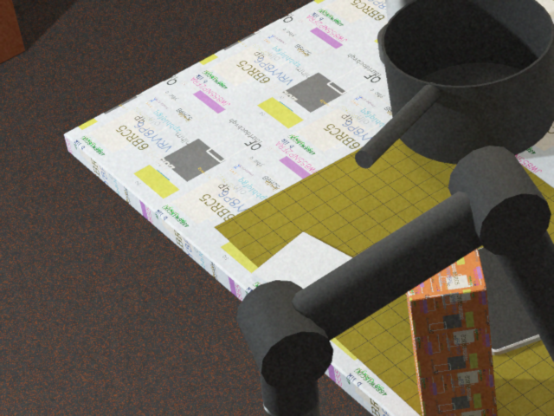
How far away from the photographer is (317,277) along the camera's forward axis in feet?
7.15

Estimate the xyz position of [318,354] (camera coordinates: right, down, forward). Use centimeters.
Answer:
(3.2, 11.3, 154.6)

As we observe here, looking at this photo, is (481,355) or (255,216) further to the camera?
(255,216)

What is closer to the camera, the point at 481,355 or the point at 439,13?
the point at 481,355

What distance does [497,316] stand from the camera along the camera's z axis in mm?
2094

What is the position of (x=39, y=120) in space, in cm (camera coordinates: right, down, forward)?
(-44.1, -16.3, 369.3)

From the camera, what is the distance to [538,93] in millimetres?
2273

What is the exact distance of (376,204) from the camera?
226.9 centimetres

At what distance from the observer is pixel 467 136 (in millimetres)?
2273

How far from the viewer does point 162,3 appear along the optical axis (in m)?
3.93

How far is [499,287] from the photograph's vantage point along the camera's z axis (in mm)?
2127

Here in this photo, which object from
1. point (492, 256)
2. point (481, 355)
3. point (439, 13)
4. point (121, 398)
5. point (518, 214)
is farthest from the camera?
point (121, 398)

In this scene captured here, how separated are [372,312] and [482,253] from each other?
635 millimetres

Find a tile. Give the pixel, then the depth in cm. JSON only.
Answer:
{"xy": [301, 262], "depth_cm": 220.3}

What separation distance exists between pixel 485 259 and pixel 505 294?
0.198 feet

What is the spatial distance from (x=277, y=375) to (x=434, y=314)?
1.212 feet

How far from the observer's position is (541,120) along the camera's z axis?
230.2 centimetres

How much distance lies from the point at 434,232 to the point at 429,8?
2.901 ft
